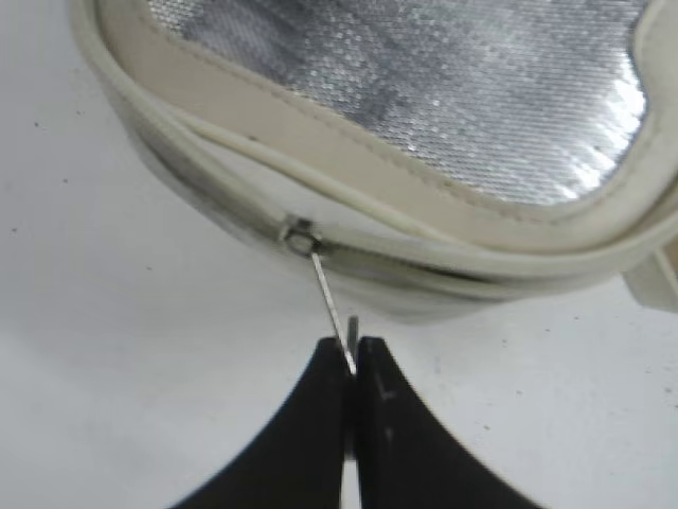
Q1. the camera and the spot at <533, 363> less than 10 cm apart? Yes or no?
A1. no

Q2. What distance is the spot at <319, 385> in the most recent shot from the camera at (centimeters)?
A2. Looks like 9.4 cm.

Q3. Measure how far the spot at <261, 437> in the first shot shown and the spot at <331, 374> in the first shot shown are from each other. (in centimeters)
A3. Approximately 2.2 cm.

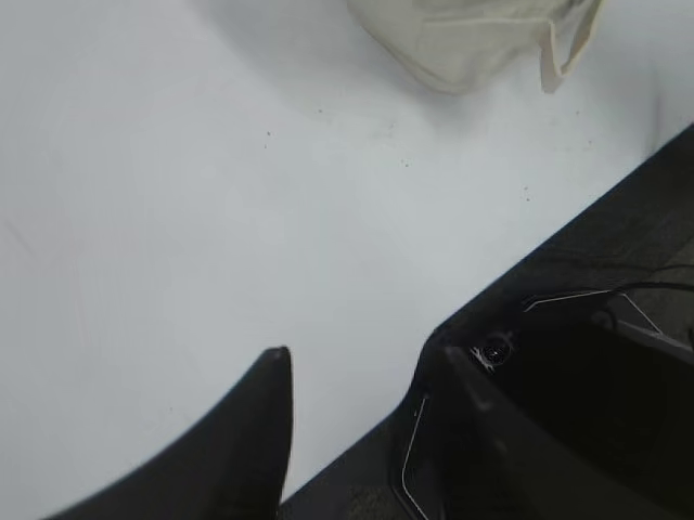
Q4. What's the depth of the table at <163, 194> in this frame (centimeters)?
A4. Approximately 39.9 cm.

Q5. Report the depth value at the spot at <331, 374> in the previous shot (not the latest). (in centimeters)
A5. Around 9.8 cm.

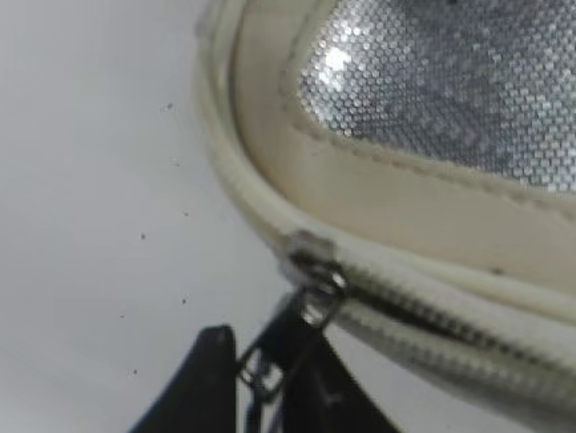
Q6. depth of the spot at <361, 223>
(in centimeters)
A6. 9.9 cm.

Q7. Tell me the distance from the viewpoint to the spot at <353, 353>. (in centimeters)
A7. The camera is 23.8 cm from the spot at <353, 353>.

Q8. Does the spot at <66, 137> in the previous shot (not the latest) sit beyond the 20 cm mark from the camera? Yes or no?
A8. yes

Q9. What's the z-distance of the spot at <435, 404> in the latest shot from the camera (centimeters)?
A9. About 22.7 cm.

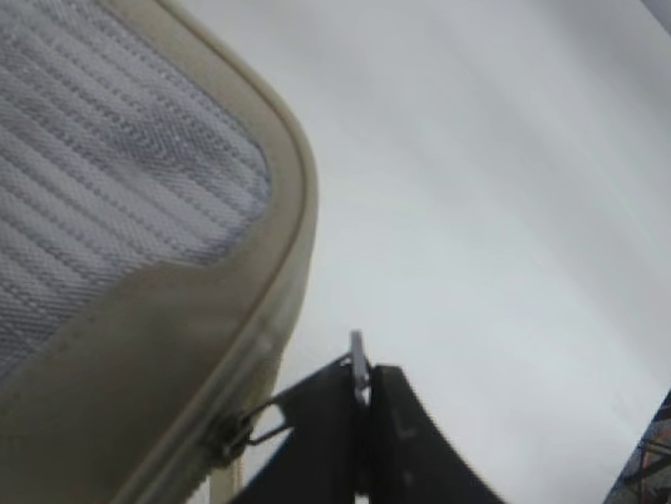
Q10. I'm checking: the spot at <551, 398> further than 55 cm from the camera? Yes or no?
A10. no

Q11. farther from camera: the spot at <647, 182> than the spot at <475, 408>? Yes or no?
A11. yes

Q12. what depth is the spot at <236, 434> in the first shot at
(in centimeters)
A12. Roughly 24.5 cm from the viewpoint.

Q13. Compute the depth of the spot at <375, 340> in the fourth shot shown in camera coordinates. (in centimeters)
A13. 31.8 cm.

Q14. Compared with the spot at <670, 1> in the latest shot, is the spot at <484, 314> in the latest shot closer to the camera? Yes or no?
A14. yes

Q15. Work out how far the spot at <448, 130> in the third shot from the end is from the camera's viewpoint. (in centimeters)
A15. Estimated at 41.0 cm.

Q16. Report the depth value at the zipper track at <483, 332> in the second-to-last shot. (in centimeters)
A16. Estimated at 9.2 cm.

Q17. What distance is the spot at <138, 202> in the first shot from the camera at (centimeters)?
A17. Close to 25.7 cm.

